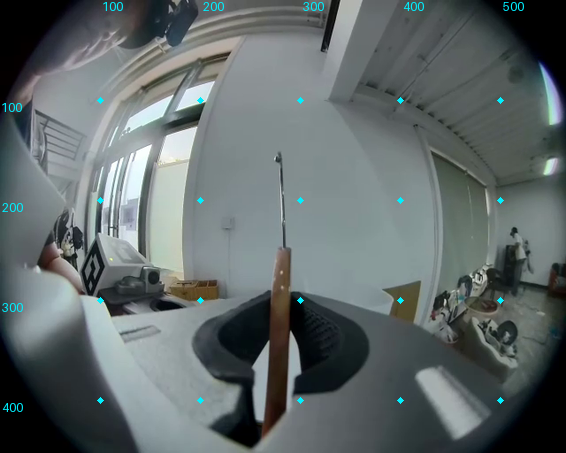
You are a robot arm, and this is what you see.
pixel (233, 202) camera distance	89.9 cm.
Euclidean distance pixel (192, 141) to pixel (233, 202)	123.6 cm.
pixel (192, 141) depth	129.2 cm.
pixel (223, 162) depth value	91.3 cm.
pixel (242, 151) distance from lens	91.8 cm.
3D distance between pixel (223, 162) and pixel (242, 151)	16.9 cm.
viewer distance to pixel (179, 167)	125.2 cm.
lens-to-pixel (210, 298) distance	72.6 cm.
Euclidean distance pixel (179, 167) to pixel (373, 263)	216.1 cm.
